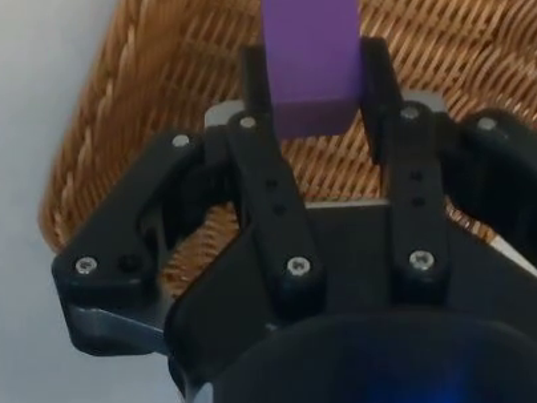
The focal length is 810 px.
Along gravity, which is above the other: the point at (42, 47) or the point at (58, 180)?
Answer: The point at (58, 180)
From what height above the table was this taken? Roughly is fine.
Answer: 36 cm
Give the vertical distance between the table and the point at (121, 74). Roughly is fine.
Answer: 6 cm
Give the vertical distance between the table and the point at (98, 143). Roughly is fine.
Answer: 6 cm
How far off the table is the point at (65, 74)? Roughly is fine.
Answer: 0 cm
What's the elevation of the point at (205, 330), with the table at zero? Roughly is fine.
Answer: 26 cm
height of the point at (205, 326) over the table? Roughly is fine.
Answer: 26 cm
